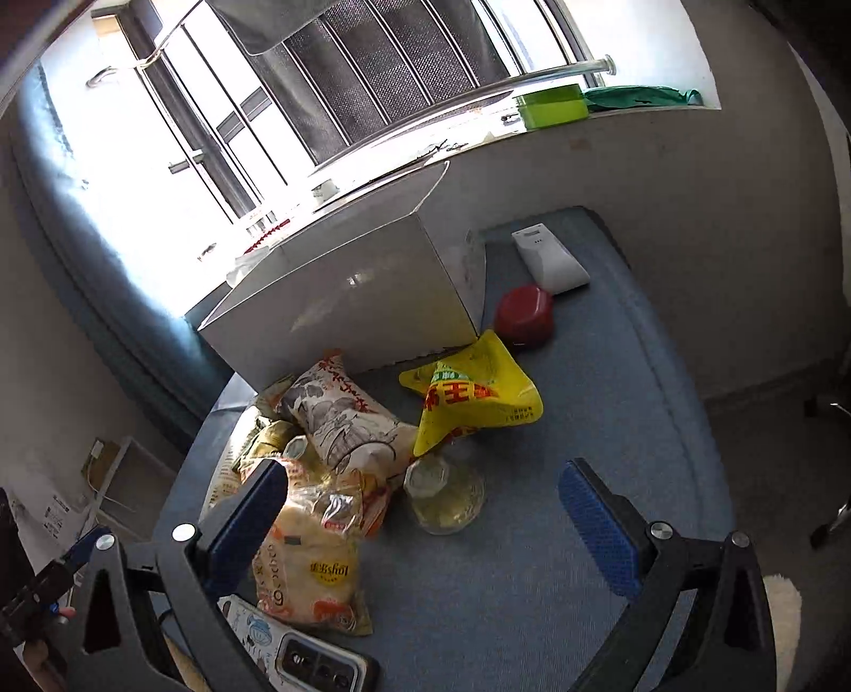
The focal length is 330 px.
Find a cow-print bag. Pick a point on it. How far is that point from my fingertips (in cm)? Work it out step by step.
Where the fingertips would meet: at (422, 458), depth ≈ 12.9 cm
Cow-print bag: at (346, 421), depth ≈ 20.1 cm
Forward = object depth - fingertip depth = 20.1 - 12.9 = 7.2 cm
Right of the fingertips ≈ -4.7 cm
Down from the fingertips ≈ -0.3 cm
Total distance = √(forward² + right² + down²) = √(7.2² + (-4.7)² + (-0.3)²) = 8.6 cm
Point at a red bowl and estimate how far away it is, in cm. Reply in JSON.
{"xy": [524, 314], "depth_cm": 22.9}
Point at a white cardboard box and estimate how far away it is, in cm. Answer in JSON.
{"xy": [362, 304], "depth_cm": 25.6}
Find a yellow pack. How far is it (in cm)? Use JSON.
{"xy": [474, 400], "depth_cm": 16.5}
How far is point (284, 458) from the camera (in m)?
0.216
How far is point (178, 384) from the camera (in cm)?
63.0
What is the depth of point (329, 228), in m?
0.410
